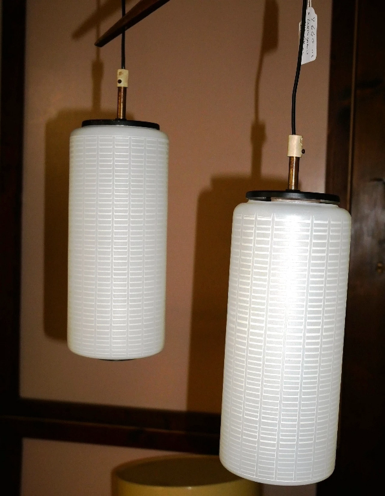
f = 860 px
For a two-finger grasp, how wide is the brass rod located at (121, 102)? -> It measures about 0.8cm.
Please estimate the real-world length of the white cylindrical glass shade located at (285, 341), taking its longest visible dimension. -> I make the white cylindrical glass shade located at (285, 341) about 25.1cm.
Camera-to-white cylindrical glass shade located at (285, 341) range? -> Maybe 74.9cm.
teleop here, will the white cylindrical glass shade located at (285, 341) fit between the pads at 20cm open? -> Yes
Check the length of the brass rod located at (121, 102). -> 3.5cm end to end.
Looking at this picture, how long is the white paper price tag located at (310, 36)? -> About 6.3cm, I think.
